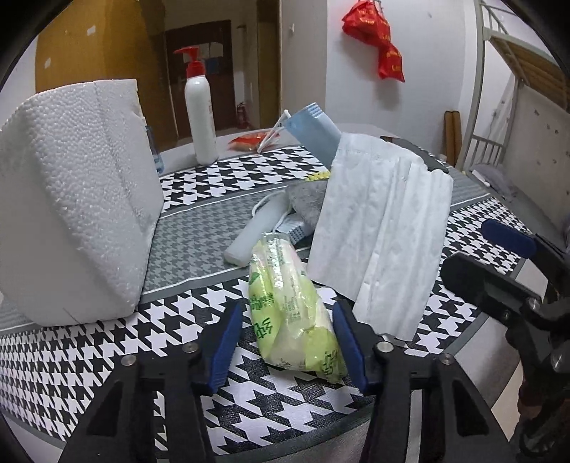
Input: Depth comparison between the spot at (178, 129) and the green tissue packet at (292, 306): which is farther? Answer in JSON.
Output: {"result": "spot at (178, 129)"}
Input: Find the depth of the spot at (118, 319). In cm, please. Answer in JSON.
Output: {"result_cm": 12.8}
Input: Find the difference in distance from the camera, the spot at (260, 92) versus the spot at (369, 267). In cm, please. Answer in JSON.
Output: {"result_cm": 202.8}
